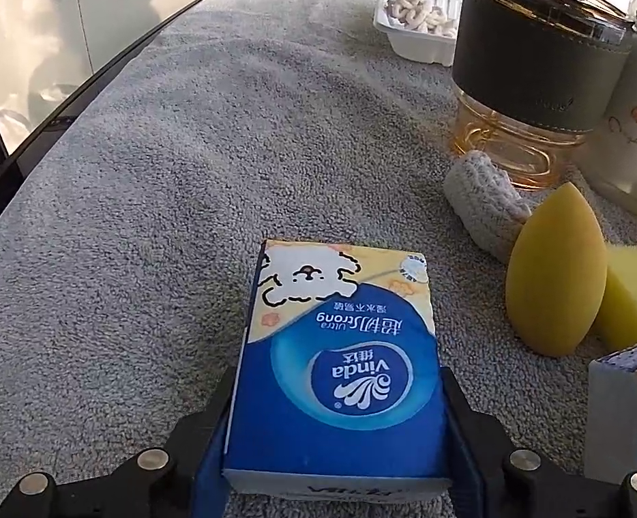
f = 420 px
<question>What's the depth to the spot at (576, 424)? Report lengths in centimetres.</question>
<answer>11.8 cm</answer>
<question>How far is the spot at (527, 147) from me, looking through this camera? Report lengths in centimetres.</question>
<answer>18.4 cm</answer>
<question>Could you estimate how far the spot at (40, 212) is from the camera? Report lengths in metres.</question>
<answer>0.187 m</answer>
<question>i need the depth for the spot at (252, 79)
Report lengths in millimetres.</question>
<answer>283 mm</answer>
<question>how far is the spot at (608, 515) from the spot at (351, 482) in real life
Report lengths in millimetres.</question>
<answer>55 mm</answer>
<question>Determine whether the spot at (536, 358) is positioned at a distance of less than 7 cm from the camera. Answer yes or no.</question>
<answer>no</answer>
